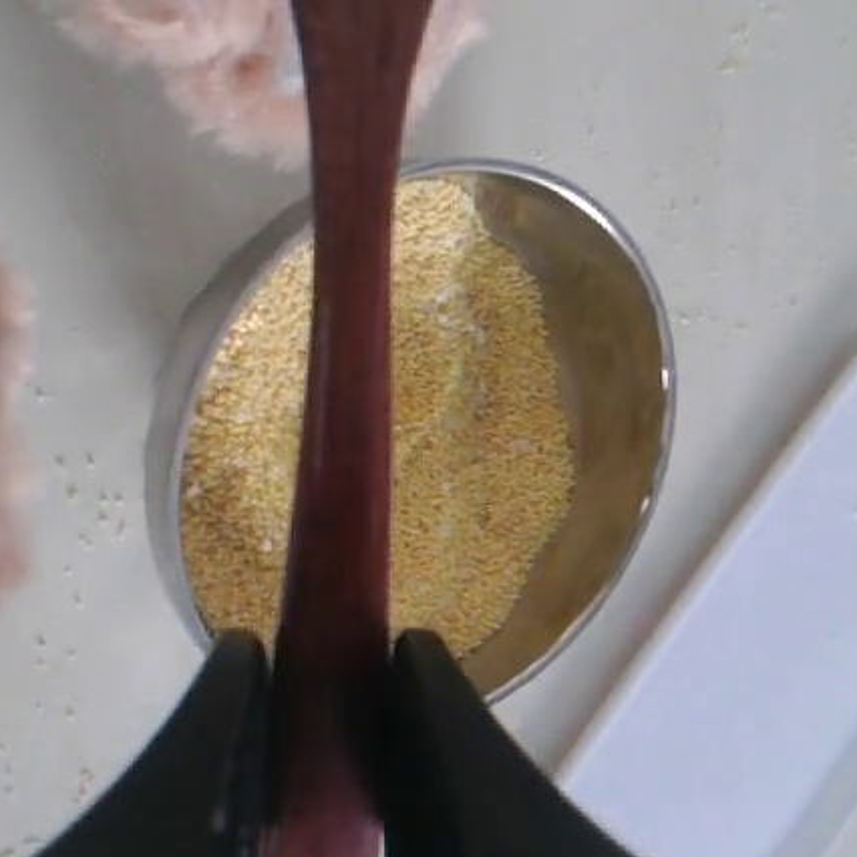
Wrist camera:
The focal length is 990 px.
Q1. move needed by the fingertips to reach the steel bowl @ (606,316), gripper frame
A1. 0.071 m to the right / 0.013 m up / 0.144 m forward

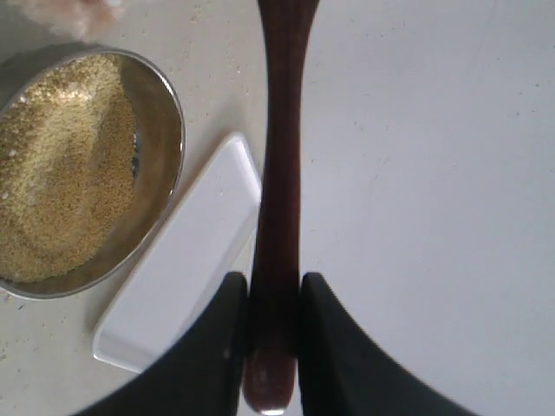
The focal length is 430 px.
Q2. move needed by the fingertips to reach the wooden spoon, gripper frame
A2. 0.001 m to the left / 0.008 m down / 0.021 m back

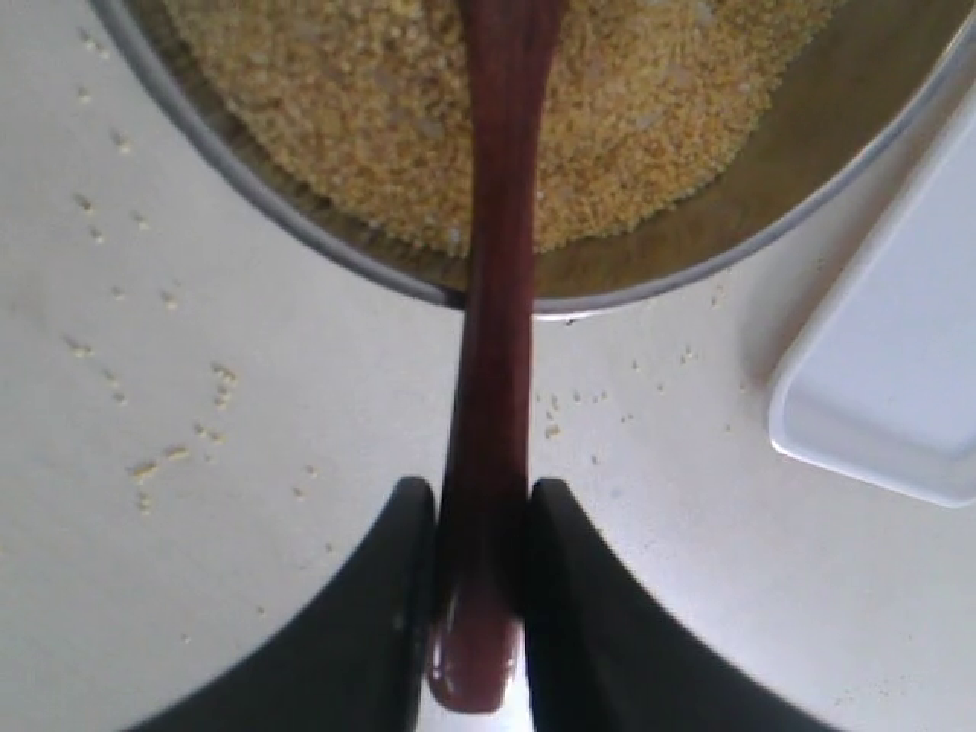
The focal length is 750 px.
Q3. move needed by the fingertips to reach the steel bowl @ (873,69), gripper frame
A3. 0.063 m to the right / 0.069 m up / 0.026 m forward

